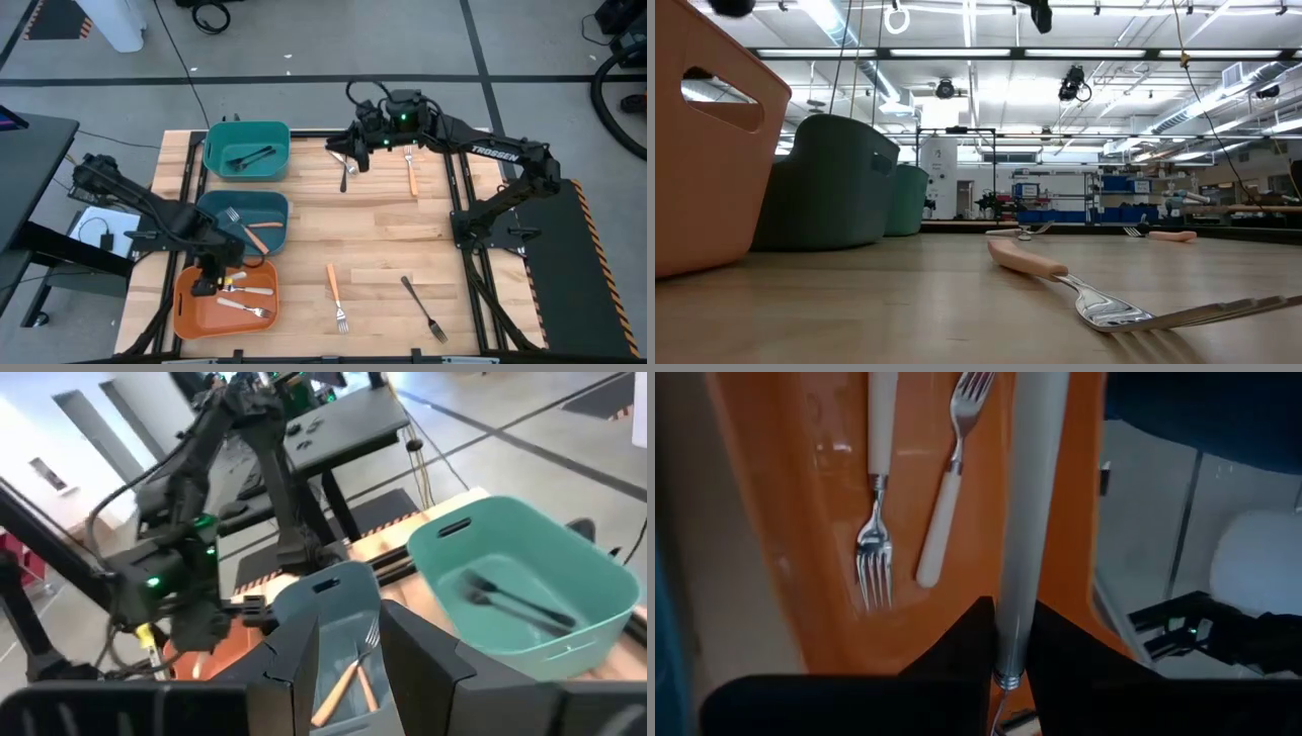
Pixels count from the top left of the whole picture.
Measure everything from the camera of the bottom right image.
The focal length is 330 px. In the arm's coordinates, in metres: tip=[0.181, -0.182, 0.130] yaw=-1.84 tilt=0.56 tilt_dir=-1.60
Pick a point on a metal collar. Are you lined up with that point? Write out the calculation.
Metal collar: pixel (1008, 683)
Where the gripper would land: (890, 545)
Gap right in the image ≈ -0.015 m (measured parallel to the ground, though from here the point appears right of the landing spot)
Gap up in the image ≈ -0.010 m
Image right, in the arm's axes = (cos(yaw), sin(yaw)) = (cos(-1.84), sin(-1.84)) = (-0.266, -0.964)
Image up, in the arm's axes = (-sin(yaw), cos(yaw)) = (0.964, -0.266)
Move = gap right * image right + gap up * image up = -0.015 * (-0.266, -0.964) + (-0.010) * (0.964, -0.266) = (-0.006, 0.017) m
New position = tip + move = (0.181, -0.182) + (-0.006, 0.017) = (0.175, -0.165) m
Length of the move = sqrt((-0.006)^2 + 0.017^2) = 0.018 m
Lined up (within 0.02 m)? 0.018 < 0.02, so yes
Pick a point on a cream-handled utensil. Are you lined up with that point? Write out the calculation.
Cream-handled utensil: pixel (1029, 504)
Where the gripper would land: (890, 545)
Gap right in the image ≈ -0.017 m (measured parallel to the ground, though from here the point appears right of the landing spot)
Gap up in the image ≈ 0.038 m
Image right, in the arm's axes = (cos(yaw), sin(yaw)) = (cos(-1.84), sin(-1.84)) = (-0.266, -0.964)
Image up, in the arm's axes = (-sin(yaw), cos(yaw)) = (0.964, -0.266)
Move = gap right * image right + gap up * image up = -0.017 * (-0.266, -0.964) + 0.038 * (0.964, -0.266) = (0.041, 0.006) m
New position = tip + move = (0.181, -0.182) + (0.041, 0.006) = (0.222, -0.176) m
Length of the move = sqrt(0.041^2 + 0.006^2) = 0.041 m
Lined up (within 0.02 m)? 0.041 >= 0.02, so no
